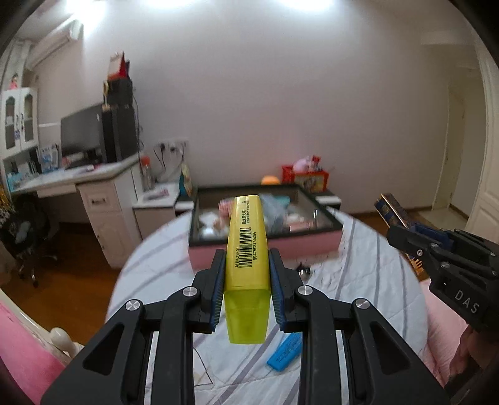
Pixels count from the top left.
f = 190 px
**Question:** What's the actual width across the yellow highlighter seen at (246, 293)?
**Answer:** Roughly 2.4 centimetres

